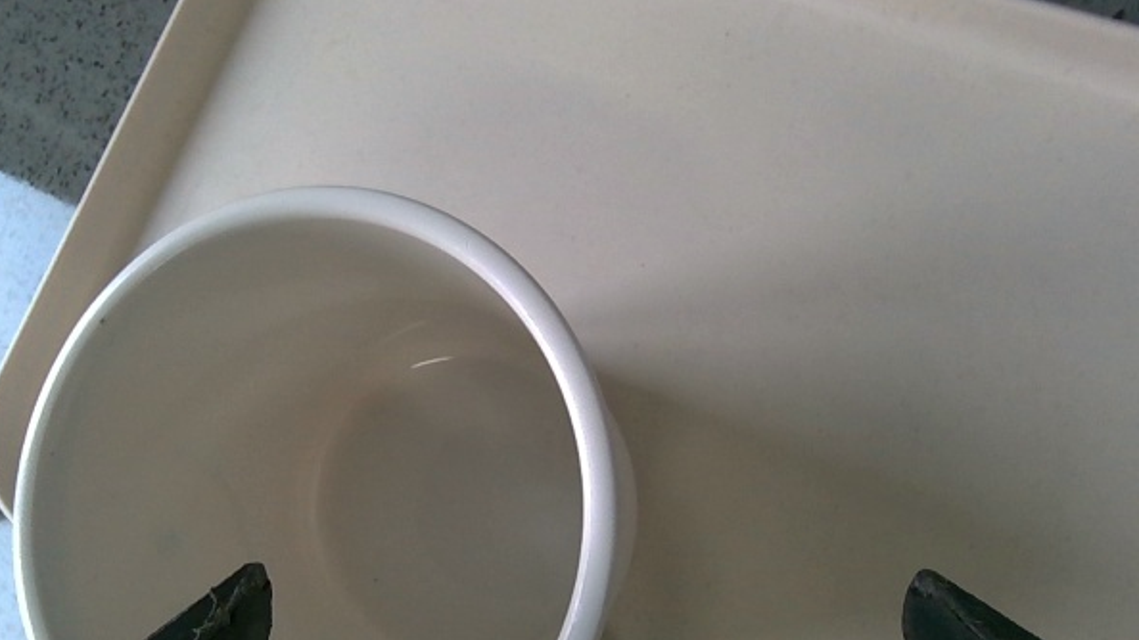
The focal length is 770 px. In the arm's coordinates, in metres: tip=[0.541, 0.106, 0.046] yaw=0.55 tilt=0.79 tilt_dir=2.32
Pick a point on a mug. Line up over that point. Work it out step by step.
Mug: at (326, 389)
Going straight down, the gripper lands at: (585, 590)
Gap right in the picture ~ -0.067 m
Gap up in the picture ~ 0.047 m
Picture right, in the arm's axes = (cos(yaw), sin(yaw)) = (cos(0.55), sin(0.55)) = (0.853, 0.523)
Picture up, in the arm's axes = (-sin(yaw), cos(yaw)) = (-0.523, 0.853)
Move = gap right * picture right + gap up * picture up = -0.067 * (0.853, 0.523) + 0.047 * (-0.523, 0.853) = (-0.082, 0.005) m
New position = tip + move = (0.541, 0.106) + (-0.082, 0.005) = (0.459, 0.111) m
Distance to move = sqrt((-0.082)**2 + 0.005**2) = 0.082 m
Lined up already (within 0.02 m)? 0.082 >= 0.02, so no
